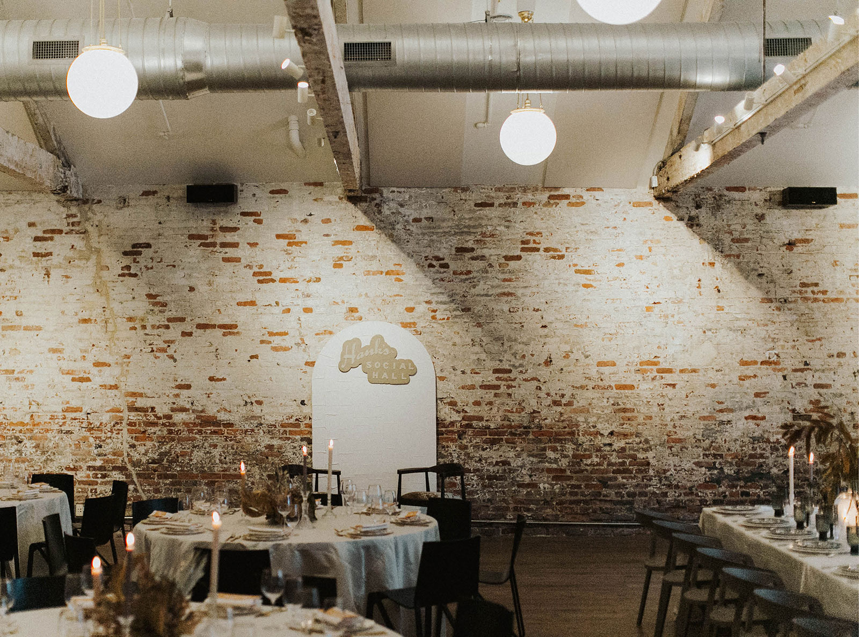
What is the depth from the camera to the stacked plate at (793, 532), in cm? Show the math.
Edges: (764, 533), (816, 534)
Actual span parallel to the image plane ≈ 28.8 cm
Apparent span = √((816 − 764)² + (534 − 533)²) = 52 px
Focal length ≈ 750 px
Distance = focal length × actual span ÷ apparent span = 750 × 28.8 ÷ 52 = 415.4 cm
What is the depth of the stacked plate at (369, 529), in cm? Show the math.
Edges: (352, 533), (392, 531)
Actual span parallel to the image plane ≈ 21.6 cm
Apparent span = √((392 − 352)² + (533 − 531)²) = 40 px
Distance = focal length × actual span ÷ apparent span = 750 × 21.6 ÷ 40 = 405.0 cm
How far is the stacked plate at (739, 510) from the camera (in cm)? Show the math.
Edges: (713, 509), (759, 509)
Actual span parallel to the image plane ≈ 30.8 cm
Apparent span = 759 − 713 = 46 px
Distance = focal length × actual span ÷ apparent span = 750 × 30.8 ÷ 46 = 502.2 cm
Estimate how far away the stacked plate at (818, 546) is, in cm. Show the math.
Edges: (790, 549), (847, 550)
Actual span parallel to the image plane ≈ 29.1 cm
Apparent span = √((847 − 790)² + (550 − 549)²) = 57 px
Distance = focal length × actual span ÷ apparent span = 750 × 29.1 ÷ 57 = 382.9 cm
